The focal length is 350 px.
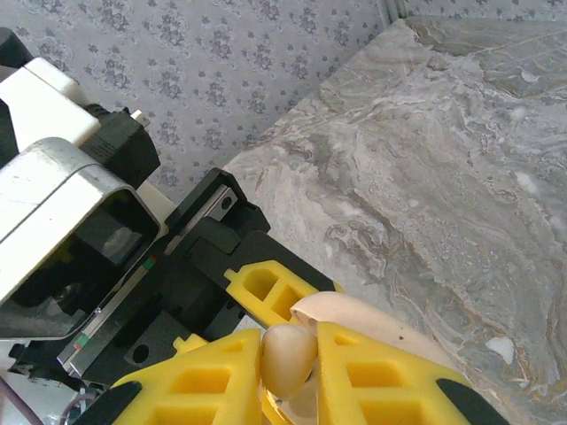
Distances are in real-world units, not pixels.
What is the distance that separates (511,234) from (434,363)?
0.33m

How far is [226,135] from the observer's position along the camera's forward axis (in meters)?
0.70

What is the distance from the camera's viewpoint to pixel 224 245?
128 mm

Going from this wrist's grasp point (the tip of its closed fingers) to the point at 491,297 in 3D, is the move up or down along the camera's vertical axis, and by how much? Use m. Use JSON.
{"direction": "down", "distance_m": 0.041}

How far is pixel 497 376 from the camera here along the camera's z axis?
272 millimetres

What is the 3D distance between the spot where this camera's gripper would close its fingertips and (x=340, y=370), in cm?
2.8

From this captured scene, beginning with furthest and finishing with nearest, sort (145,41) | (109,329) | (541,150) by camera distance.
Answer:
(145,41)
(541,150)
(109,329)

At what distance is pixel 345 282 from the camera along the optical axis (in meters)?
0.39

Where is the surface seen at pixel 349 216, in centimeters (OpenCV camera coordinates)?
(8.3, 0.5, 44.5)

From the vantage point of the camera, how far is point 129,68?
1.858 ft

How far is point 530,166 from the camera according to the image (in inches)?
14.56

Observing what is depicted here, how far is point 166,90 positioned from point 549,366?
633 millimetres

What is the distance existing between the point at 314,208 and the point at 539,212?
0.843ft

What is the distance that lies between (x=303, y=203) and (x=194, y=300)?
369mm

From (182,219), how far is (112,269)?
0.04m

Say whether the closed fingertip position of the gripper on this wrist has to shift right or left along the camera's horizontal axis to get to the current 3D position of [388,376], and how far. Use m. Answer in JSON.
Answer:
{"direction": "right", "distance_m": 0.021}

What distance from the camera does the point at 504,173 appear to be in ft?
1.24

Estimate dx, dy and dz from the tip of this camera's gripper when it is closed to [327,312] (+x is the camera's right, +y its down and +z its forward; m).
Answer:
(0.011, -0.007, 0.005)

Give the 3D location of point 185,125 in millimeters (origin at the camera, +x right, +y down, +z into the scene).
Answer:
(-188, -166, 654)

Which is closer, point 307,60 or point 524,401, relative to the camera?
point 524,401

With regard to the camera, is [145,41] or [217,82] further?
[217,82]

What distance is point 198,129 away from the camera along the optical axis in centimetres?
66.9

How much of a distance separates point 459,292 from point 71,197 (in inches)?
13.28

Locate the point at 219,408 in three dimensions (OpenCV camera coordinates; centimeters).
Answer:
(-1.1, 3.2, 5.7)

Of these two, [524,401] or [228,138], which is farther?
[228,138]

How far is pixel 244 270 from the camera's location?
125 millimetres

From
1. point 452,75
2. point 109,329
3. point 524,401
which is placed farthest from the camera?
point 452,75
